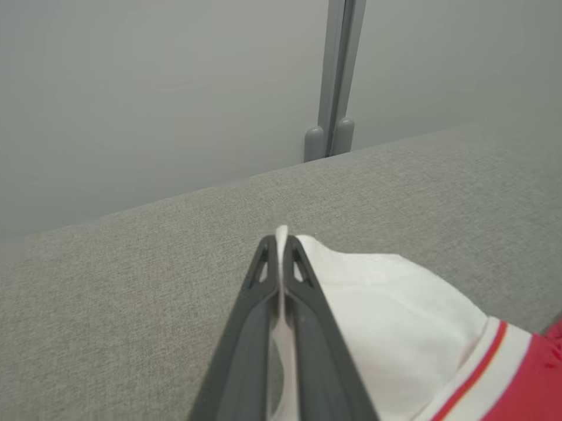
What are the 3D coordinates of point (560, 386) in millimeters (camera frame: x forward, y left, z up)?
(129, -140, -88)

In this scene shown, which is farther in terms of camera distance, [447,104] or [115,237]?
[447,104]

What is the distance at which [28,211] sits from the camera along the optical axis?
1.541 feet

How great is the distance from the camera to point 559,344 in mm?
142

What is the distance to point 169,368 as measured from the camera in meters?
0.146

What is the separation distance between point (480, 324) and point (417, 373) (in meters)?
0.049

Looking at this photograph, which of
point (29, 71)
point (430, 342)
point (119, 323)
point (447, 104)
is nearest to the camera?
point (430, 342)

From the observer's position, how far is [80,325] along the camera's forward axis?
0.167 m

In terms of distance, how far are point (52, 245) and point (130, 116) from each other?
11.06 inches

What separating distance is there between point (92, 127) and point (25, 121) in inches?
3.18

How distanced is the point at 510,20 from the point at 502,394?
2.388ft

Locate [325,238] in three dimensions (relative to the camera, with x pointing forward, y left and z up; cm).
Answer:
(20.8, -3.3, -2.1)

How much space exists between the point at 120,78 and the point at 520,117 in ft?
1.754

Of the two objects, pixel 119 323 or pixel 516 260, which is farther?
pixel 516 260

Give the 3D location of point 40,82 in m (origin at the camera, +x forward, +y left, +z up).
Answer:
(0.369, 0.310, 0.166)

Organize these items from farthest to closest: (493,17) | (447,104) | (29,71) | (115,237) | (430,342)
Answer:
(447,104) > (493,17) > (29,71) > (115,237) > (430,342)

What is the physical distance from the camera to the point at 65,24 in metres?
0.343

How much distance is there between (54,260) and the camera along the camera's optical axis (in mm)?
208

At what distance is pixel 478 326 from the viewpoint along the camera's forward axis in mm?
148

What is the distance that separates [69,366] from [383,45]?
23.76 inches

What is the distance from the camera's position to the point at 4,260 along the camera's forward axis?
21.1 cm

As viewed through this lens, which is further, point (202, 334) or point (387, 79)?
point (387, 79)

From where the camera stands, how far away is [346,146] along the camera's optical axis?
63.1cm
